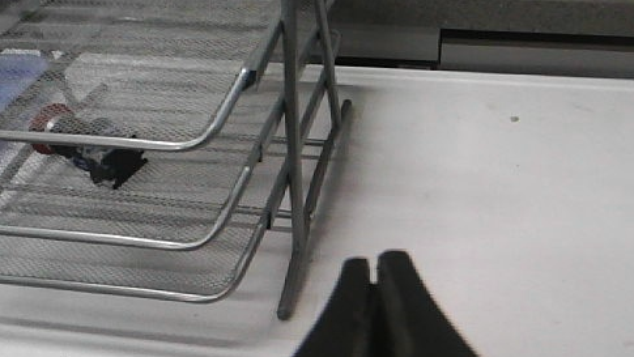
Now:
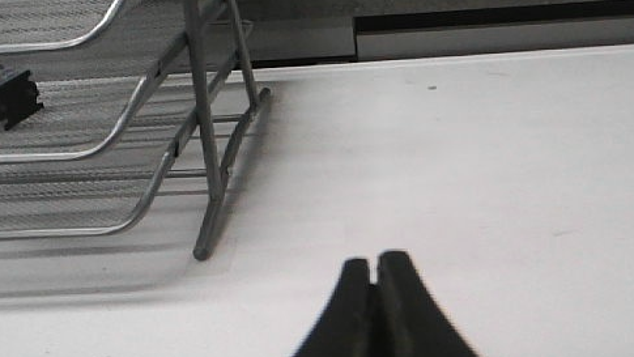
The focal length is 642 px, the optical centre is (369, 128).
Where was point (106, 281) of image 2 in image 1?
[198, 331]
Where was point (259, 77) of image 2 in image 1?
[341, 80]
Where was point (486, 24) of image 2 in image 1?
[579, 46]
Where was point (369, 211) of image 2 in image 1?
[443, 280]
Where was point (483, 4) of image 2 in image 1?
[578, 29]
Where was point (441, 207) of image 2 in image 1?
[514, 286]
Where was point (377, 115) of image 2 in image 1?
[456, 150]
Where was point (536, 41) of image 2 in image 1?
[629, 69]
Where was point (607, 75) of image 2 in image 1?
out of view
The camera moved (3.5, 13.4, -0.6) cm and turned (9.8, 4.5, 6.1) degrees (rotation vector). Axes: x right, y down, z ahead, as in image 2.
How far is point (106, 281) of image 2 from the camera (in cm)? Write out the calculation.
Match in image 1: (198, 331)
Lens distortion: small
Without the rotation = (198, 331) rotated by (-9.8, -4.5, -6.1) degrees = (158, 489)
Parallax in y = 489 − 281 = 208 px
Pixels from centre = 489 − 128 = 361 px
Depth = (focal length × move down − pixels from centre × move ahead) ÷ parallax = (642 × 13.4 − 361 × (-0.6)) ÷ 208 = (8602.8 − (-216.6)) ÷ 208 = 8819.4 ÷ 208 = 42.4 cm
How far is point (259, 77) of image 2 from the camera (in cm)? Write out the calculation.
Match in image 1: (341, 80)
Lens distortion: small
Without the rotation = (341, 80) rotated by (-9.8, -4.5, -6.1) degrees = (291, 196)
Parallax in y = 196 − 77 = 119 px
Pixels from centre = 196 − 128 = 68 px
Depth = (focal length × move down − pixels from centre × move ahead) ÷ parallax = (642 × 13.4 − 68 × (-0.6)) ÷ 119 = (8602.8 − (-40.8)) ÷ 119 = 8643.6 ÷ 119 = 72.6 cm
